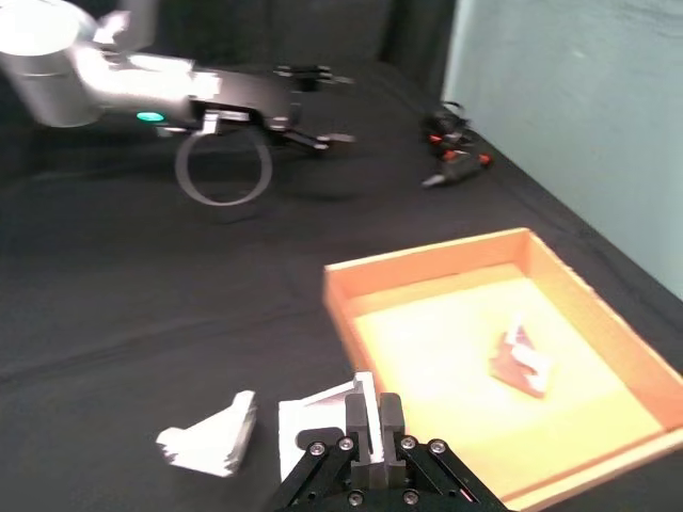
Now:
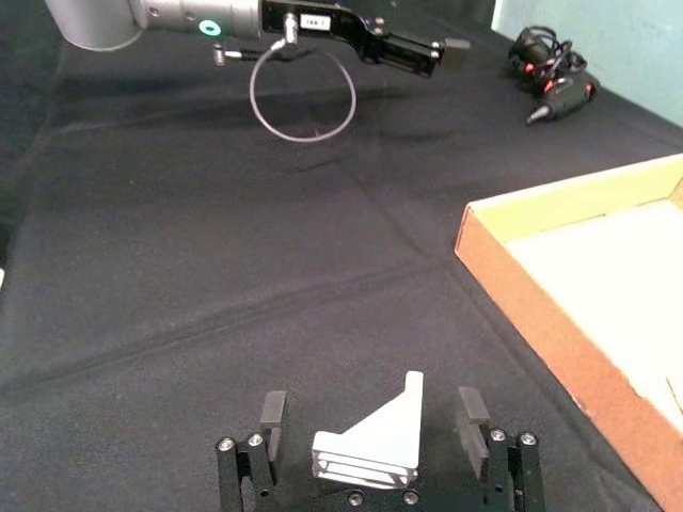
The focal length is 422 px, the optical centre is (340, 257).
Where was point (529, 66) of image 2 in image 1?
[434, 137]
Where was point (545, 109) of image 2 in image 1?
[440, 177]
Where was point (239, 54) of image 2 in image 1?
[182, 130]
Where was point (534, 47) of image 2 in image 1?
[441, 121]
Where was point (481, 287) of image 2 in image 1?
[336, 329]
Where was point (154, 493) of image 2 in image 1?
[53, 470]
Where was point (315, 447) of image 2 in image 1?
[159, 441]
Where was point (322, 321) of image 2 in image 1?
[206, 351]
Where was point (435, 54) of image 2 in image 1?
[321, 146]
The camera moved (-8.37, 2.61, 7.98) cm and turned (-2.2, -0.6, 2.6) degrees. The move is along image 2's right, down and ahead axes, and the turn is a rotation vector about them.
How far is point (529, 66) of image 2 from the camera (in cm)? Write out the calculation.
Match in image 1: (434, 137)
Lens distortion: small
With the camera's turn undone = (434, 137) rotated by (2.2, 0.6, -2.6) degrees = (434, 115)
Shift in x = 434 − 529 = -95 px
Pixels from centre = 434 − 340 = 94 px
Depth = (focal length × move right − pixels from centre × move ahead) ÷ shift = (422 × (-8.37) − 94 × 7.98) ÷ (-95) = (-3532.14 − 750.12) ÷ (-95) = -4282.26 ÷ (-95) = 45.1 cm
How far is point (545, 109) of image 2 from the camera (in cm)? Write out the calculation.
Match in image 1: (440, 177)
Lens distortion: small
With the camera's turn undone = (440, 177) rotated by (2.2, 0.6, -2.6) degrees = (441, 155)
Shift in x = 441 − 545 = -104 px
Pixels from centre = 441 − 340 = 101 px
Depth = (focal length × move right − pixels from centre × move ahead) ÷ shift = (422 × (-8.37) − 101 × 7.98) ÷ (-104) = (-3532.14 − 805.98) ÷ (-104) = -4338.12 ÷ (-104) = 41.7 cm
